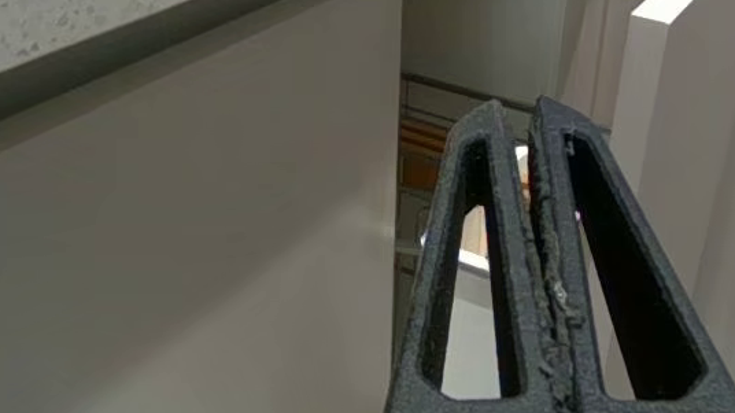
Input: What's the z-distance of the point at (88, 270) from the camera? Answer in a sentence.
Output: The point at (88, 270) sits 0.327 m from the camera.
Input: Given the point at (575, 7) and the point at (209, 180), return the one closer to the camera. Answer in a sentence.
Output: Checking the point at (575, 7) against the point at (209, 180), the one with less depth is the point at (209, 180).
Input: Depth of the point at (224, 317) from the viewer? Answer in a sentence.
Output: In this image, the depth of the point at (224, 317) is roughly 0.414 m.
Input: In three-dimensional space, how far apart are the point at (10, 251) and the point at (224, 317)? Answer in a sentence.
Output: The real-world distance between the point at (10, 251) and the point at (224, 317) is approximately 0.135 m.
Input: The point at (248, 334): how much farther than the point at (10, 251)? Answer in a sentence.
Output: Measured from the camera, the point at (248, 334) sits behind the point at (10, 251) by 0.144 m.
